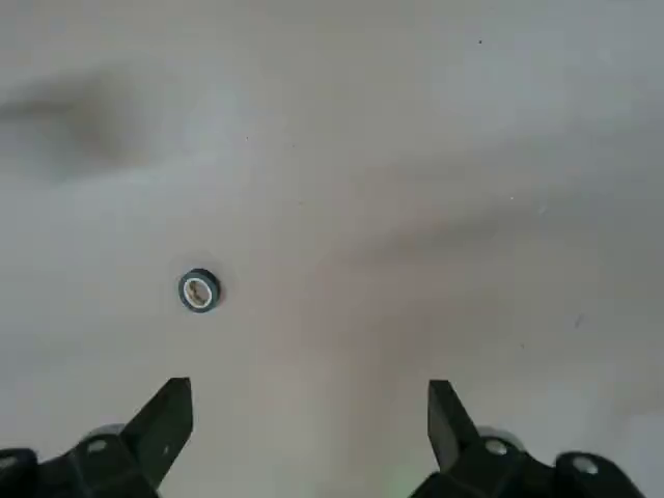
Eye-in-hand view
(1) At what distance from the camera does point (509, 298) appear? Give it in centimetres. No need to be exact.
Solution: Somewhere near 55 centimetres.
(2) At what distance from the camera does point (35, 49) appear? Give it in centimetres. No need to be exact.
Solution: Somewhere near 45 centimetres.
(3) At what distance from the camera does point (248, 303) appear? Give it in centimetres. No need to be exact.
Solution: Somewhere near 53 centimetres.
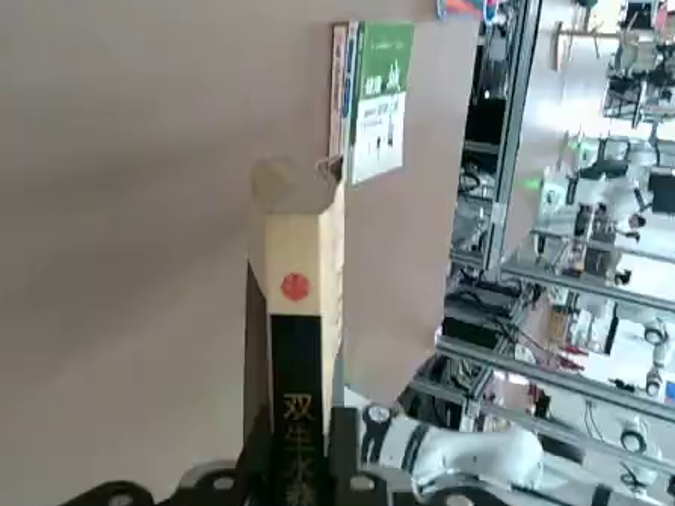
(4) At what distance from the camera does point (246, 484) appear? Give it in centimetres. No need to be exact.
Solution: Somewhere near 11 centimetres.
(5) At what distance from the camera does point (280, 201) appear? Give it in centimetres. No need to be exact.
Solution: Somewhere near 12 centimetres.
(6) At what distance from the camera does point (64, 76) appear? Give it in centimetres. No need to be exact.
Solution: Somewhere near 49 centimetres.
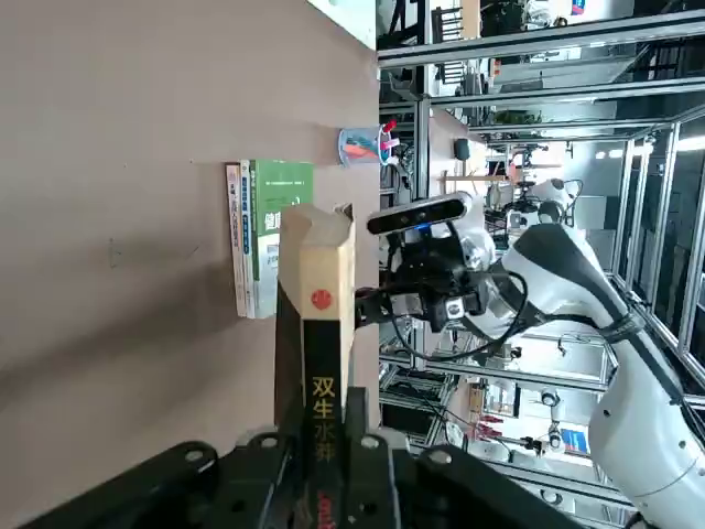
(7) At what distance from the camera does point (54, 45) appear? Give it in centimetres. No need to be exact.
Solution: Somewhere near 39 centimetres.
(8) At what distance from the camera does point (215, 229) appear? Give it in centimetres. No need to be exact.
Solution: Somewhere near 61 centimetres.
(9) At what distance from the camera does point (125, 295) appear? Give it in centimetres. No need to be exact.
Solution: Somewhere near 47 centimetres.
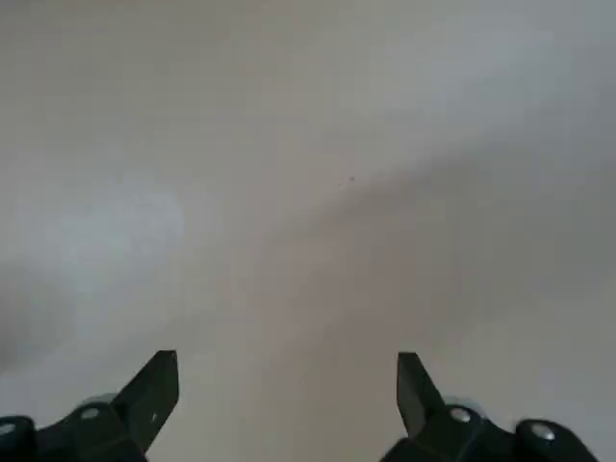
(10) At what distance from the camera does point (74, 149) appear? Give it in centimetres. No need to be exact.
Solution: Somewhere near 39 centimetres.
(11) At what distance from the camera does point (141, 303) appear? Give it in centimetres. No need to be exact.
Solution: Somewhere near 43 centimetres.
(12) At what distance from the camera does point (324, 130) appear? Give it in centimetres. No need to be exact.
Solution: Somewhere near 41 centimetres.
